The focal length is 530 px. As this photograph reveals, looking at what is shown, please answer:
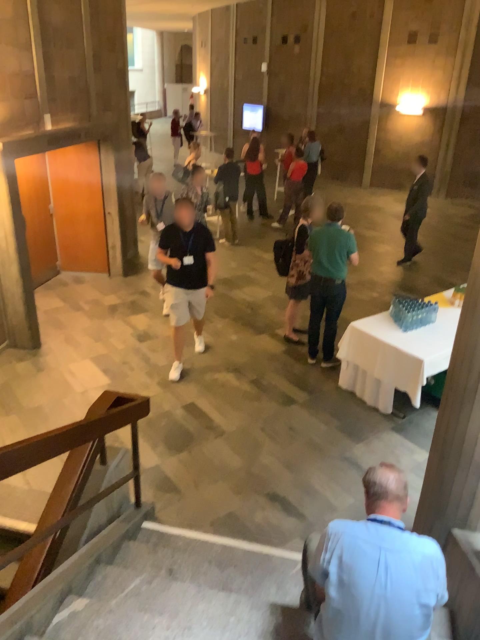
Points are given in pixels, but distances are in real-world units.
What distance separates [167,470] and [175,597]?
1572 mm

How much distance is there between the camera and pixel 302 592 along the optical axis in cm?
224

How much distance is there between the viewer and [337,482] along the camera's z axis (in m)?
4.25

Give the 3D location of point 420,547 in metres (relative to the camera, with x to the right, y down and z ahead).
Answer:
(0.71, 0.93, 2.10)

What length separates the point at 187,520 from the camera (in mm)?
3834

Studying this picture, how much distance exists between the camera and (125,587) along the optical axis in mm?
2832

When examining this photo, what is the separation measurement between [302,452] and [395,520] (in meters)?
2.37

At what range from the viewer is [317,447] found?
4668 millimetres

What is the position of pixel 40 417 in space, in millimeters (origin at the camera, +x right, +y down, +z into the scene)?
(-1719, 902, 4602)

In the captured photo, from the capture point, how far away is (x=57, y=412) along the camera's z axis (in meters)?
4.69

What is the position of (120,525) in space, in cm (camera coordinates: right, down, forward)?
(-75, 134, 337)

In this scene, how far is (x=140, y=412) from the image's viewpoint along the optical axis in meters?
3.39

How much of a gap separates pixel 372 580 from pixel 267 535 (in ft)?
5.91

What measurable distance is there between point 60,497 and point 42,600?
469 mm

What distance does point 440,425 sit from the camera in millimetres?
3080

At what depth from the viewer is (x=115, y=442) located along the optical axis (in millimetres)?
3768
